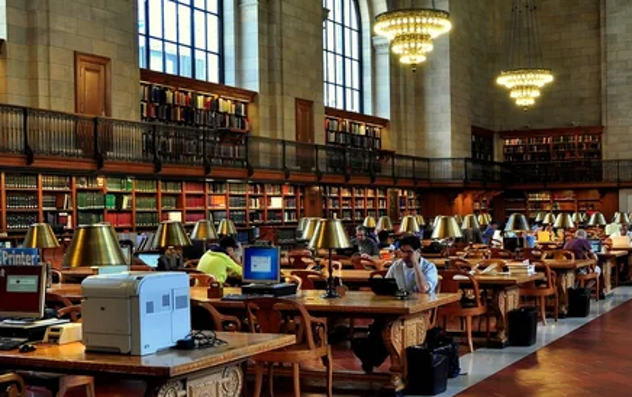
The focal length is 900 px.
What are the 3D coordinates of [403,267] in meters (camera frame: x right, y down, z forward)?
(0.67, 0.53, 6.92)

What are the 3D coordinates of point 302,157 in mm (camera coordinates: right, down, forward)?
(-291, -872, 18960)

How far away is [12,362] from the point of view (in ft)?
13.2

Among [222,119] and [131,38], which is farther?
[222,119]

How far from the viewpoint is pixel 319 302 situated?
6285 mm

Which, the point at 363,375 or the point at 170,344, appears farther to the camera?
the point at 363,375

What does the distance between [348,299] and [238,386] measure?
7.17 feet

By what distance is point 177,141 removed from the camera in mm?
15086

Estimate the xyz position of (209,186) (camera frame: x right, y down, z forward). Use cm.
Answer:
(-192, -22, 1615)

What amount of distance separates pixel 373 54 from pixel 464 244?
34.7 feet

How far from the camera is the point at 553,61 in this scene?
28510 mm

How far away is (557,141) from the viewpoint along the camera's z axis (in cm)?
2820

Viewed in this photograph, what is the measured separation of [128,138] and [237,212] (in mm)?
3571

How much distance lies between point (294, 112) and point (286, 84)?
0.65 m

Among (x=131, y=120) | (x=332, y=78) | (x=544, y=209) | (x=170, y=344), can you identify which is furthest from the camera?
(x=544, y=209)

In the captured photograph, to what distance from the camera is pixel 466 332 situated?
28.1ft

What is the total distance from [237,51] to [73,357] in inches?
600

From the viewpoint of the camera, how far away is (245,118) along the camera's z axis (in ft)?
61.1

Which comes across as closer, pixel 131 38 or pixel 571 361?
pixel 571 361

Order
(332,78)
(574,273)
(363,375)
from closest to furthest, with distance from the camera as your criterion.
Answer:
(363,375)
(574,273)
(332,78)

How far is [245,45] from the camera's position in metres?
18.8

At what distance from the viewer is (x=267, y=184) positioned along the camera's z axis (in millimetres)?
18031

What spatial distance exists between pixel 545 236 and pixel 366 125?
998 centimetres
